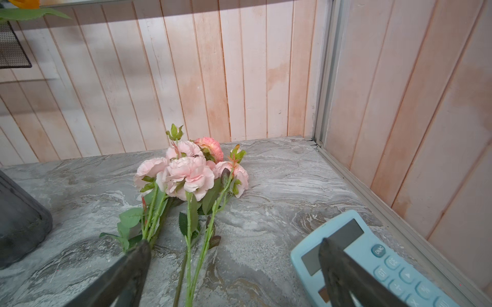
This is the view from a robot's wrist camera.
From the tips of the fingers, how far forward along the approach axis is the pale blue calculator in inches?
Answer:
~3.7 inches.
Looking at the gripper, is the pale blue calculator off to its left or its right?
Answer:
Right.
